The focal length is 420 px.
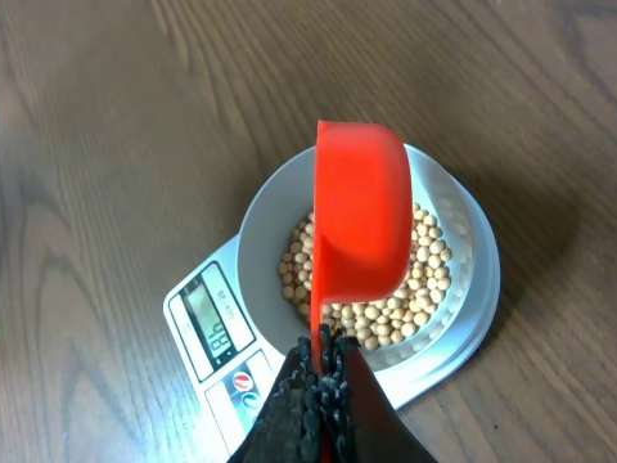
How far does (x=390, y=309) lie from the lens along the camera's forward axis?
218 mm

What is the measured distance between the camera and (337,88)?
1.081 ft

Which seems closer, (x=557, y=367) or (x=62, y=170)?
(x=557, y=367)

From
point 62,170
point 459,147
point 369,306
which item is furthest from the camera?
point 62,170

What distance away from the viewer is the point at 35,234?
415 mm

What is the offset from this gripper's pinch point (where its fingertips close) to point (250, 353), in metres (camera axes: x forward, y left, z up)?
(0.177, 0.039, -0.045)

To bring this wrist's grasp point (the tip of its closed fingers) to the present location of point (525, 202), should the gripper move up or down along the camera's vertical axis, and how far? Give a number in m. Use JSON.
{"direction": "up", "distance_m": 0.052}

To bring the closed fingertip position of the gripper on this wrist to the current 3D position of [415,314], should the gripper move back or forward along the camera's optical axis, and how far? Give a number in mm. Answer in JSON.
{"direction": "forward", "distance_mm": 119}

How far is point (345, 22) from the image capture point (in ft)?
1.132

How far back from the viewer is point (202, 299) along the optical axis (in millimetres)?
300

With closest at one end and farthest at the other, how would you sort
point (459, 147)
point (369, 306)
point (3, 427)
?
point (369, 306) → point (459, 147) → point (3, 427)

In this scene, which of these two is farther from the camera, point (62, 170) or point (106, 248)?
point (62, 170)

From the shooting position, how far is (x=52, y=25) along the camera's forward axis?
513mm

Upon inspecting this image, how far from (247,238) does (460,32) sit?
223 millimetres

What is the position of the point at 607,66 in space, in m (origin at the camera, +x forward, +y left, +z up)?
(0.259, -0.189, 0.105)

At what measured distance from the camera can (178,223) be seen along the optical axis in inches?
13.85

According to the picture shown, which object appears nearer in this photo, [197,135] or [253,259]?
[253,259]

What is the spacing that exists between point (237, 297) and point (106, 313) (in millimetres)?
142

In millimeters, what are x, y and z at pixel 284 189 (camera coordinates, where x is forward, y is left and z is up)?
(232, 13, 23)

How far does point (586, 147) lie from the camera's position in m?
0.251

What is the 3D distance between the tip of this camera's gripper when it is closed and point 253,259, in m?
0.137

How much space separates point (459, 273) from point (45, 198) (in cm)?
41.4

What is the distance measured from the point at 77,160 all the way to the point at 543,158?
0.416 meters

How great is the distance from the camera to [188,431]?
0.296 m

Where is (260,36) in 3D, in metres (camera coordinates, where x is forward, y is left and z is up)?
(0.376, 0.044, 0.177)

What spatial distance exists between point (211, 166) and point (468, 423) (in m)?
0.267

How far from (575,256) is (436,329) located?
115 millimetres
